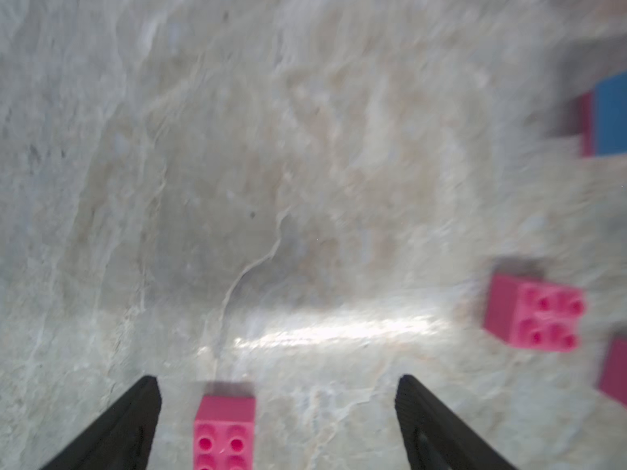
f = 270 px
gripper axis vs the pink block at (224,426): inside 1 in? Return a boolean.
False
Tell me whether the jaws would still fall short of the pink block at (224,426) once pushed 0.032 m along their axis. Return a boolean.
False
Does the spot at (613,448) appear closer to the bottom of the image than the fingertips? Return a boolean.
True
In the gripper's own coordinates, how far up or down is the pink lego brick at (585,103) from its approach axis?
Up 8.0 cm
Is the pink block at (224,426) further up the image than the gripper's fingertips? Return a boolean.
False
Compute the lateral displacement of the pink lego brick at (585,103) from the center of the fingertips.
Right 16.1 cm
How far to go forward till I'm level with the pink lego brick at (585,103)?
9.3 cm
